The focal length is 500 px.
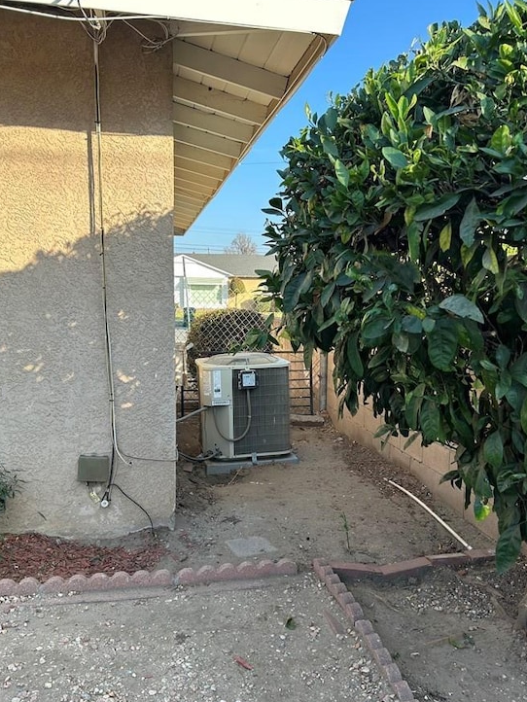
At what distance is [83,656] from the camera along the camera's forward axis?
2.20 metres

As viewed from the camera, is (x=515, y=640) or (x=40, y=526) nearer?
(x=515, y=640)

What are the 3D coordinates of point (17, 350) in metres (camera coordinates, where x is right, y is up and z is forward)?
(-1.61, 0.00, 3.29)

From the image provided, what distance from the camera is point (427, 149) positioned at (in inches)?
65.5

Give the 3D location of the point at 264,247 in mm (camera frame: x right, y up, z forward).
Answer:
(8, 542, 2637)

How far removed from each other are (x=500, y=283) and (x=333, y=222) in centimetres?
70

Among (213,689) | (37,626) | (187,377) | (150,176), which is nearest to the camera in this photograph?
(213,689)

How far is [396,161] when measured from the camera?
163 centimetres

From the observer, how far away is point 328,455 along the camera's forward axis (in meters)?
5.80

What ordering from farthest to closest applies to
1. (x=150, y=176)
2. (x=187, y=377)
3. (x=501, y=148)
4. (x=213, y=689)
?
(x=187, y=377) → (x=150, y=176) → (x=213, y=689) → (x=501, y=148)

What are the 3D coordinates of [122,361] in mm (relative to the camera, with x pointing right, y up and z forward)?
(-962, -71, 3409)

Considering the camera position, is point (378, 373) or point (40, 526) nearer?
point (378, 373)

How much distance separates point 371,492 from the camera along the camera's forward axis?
4.51 metres

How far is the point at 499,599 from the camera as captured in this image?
2646mm

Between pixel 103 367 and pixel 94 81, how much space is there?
186 cm

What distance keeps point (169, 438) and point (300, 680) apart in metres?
1.82

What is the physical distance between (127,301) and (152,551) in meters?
1.67

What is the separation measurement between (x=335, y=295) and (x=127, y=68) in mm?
2421

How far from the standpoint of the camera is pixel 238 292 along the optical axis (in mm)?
27872

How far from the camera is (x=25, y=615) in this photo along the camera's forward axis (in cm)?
252

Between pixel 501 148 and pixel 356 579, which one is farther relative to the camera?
pixel 356 579

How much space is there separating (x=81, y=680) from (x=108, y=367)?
186 centimetres

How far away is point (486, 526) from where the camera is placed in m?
3.41
